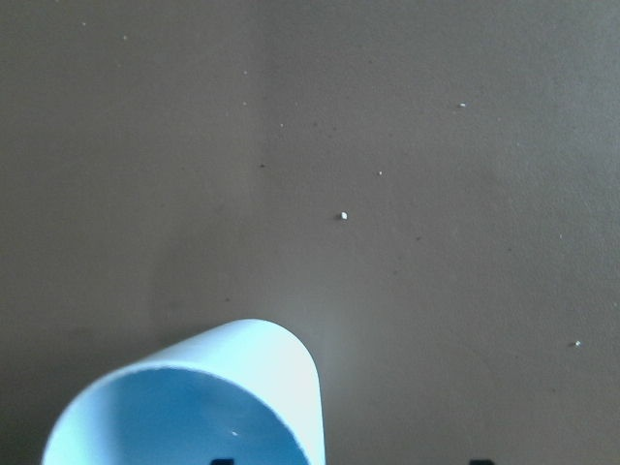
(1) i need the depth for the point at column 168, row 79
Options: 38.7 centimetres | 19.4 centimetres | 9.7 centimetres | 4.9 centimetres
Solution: 19.4 centimetres
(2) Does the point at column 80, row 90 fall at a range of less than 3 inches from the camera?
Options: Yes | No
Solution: No
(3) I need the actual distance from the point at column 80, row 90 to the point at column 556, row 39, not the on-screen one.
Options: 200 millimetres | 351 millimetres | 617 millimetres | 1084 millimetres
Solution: 200 millimetres
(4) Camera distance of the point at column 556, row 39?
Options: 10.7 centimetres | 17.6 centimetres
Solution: 17.6 centimetres
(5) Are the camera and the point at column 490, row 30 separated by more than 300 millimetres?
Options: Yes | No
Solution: No
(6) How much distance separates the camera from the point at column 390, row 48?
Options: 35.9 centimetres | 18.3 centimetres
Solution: 18.3 centimetres
